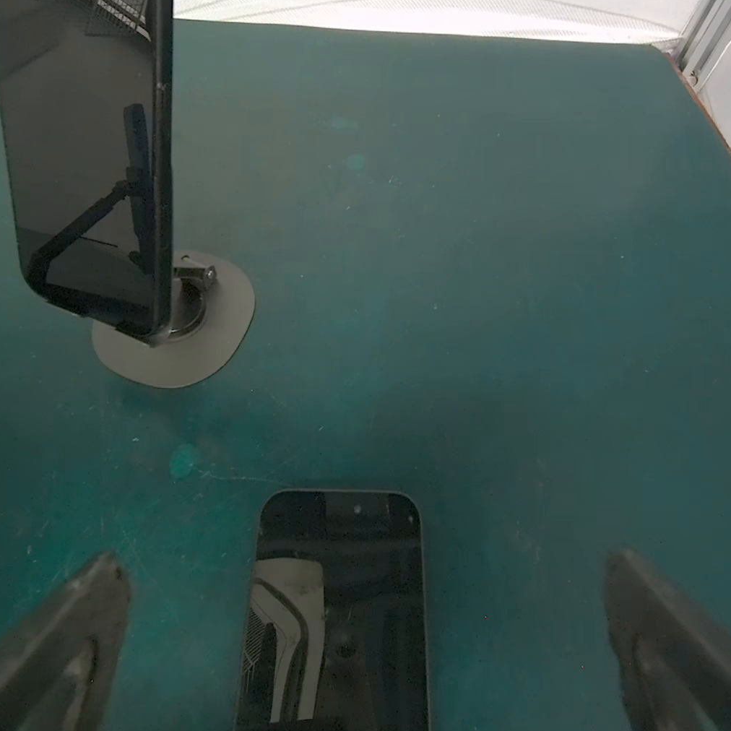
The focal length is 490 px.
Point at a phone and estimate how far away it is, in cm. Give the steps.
Position in the image: (336, 623)
Edge pixels: (245, 618), (425, 618)
Size in the image = 425 - 245 = 180 px
Actual size ≈ 7.2 cm
Depth = focal length * actual size / size in the image = 490 * 7.2 / 180 = 19.6 cm
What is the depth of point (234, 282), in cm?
28.8
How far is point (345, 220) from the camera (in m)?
0.322
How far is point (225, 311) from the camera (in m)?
0.277
